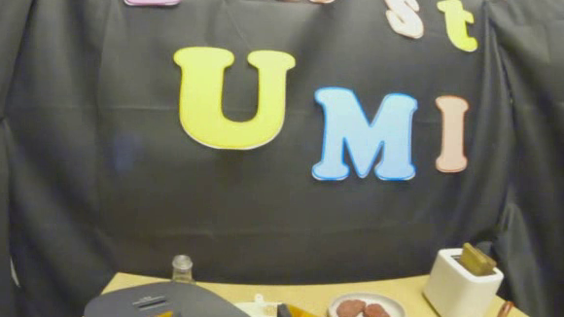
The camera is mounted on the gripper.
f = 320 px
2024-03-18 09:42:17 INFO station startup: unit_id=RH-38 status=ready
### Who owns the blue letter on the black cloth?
Can't tell from the photo

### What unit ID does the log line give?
RH-38

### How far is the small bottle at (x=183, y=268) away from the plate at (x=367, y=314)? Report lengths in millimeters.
495 mm

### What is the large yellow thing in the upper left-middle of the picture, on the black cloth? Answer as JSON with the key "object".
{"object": "letter U"}

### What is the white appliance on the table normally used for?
Toasting bread

